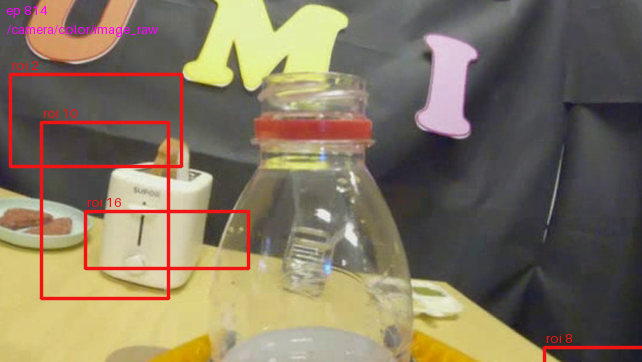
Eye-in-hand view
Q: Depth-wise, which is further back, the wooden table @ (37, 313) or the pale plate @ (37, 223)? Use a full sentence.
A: Comparing the pale plate @ (37, 223) and the wooden table @ (37, 313), the more distant object is the pale plate.
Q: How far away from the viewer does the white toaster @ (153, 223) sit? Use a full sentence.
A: Looking through the camera, the white toaster @ (153, 223) is about 0.438 m away.
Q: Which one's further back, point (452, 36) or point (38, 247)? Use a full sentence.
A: Measured from the camera, the farther of point (452, 36) and point (38, 247) is point (452, 36).
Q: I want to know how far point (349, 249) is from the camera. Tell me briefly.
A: In camera coordinates, point (349, 249) has a depth of 0.092 m.
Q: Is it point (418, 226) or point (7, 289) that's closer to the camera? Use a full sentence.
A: In the depth comparison of point (418, 226) and point (7, 289), the closer one is point (7, 289).
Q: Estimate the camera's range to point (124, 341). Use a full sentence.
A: Seen from the camera, point (124, 341) lies at a depth of 0.303 m.
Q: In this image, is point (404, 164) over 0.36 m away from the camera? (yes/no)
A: yes
